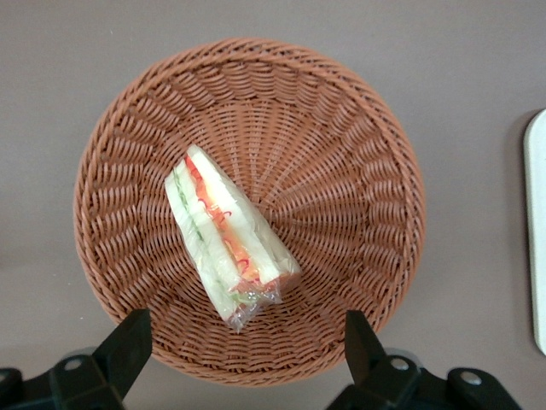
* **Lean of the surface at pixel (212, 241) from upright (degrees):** 44
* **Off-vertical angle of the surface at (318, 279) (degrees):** 89
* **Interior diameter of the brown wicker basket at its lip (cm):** 27
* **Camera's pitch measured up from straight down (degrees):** 7
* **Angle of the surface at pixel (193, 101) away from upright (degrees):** 26
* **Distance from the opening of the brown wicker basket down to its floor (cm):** 5
